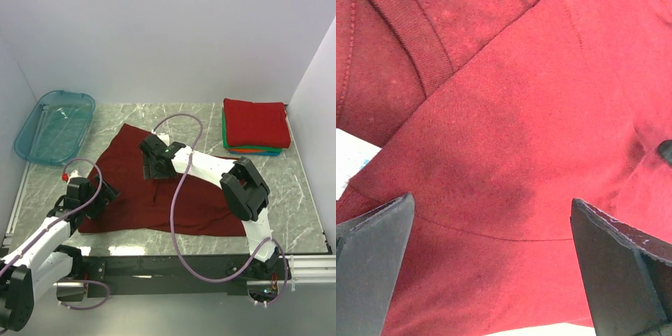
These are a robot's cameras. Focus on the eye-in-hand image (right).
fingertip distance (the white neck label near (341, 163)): 7.6 cm
